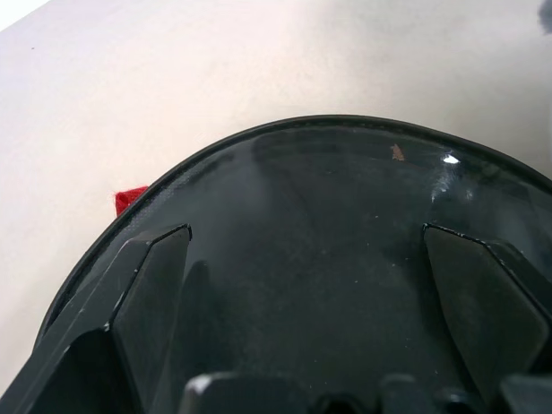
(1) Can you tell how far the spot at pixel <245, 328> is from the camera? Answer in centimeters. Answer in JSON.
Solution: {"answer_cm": 10.1}
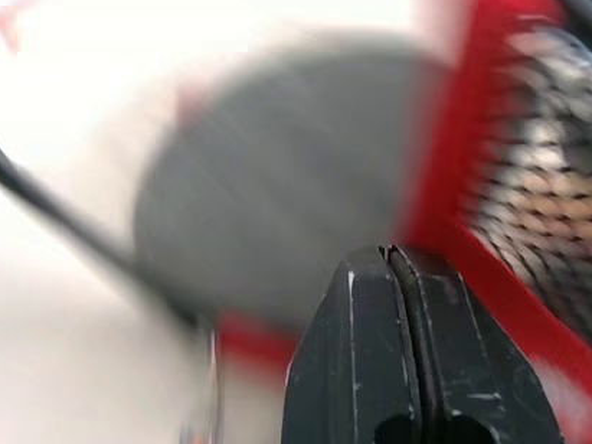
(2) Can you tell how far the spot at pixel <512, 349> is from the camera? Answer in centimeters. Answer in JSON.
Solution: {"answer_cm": 7.0}
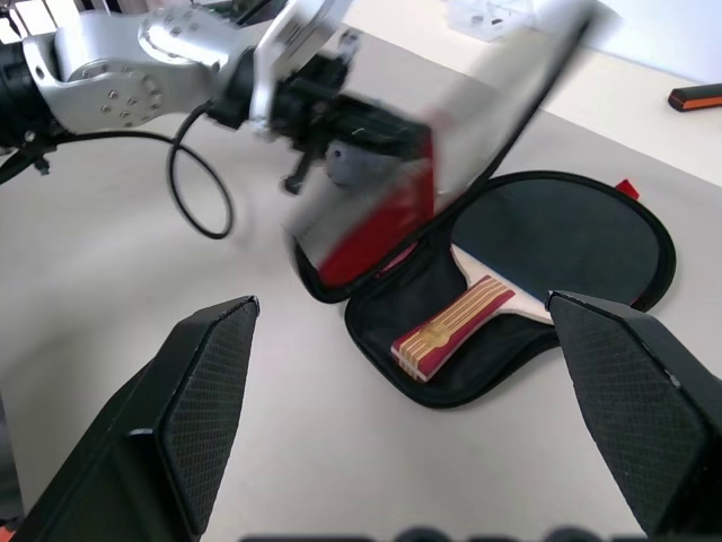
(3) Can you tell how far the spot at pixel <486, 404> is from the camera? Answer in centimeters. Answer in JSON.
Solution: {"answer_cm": 28.4}
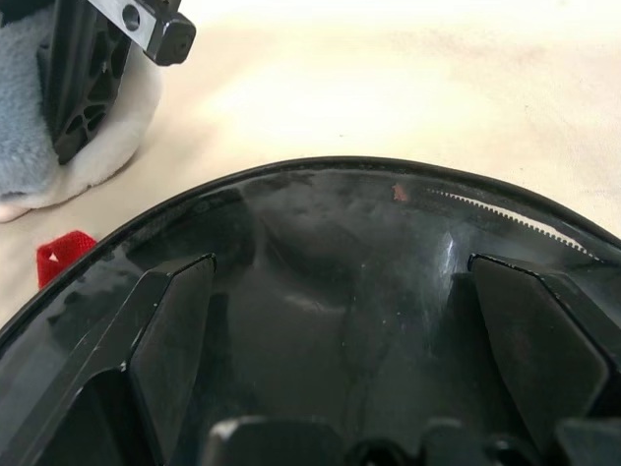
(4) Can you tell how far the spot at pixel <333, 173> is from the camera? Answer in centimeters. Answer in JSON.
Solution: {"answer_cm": 13.4}
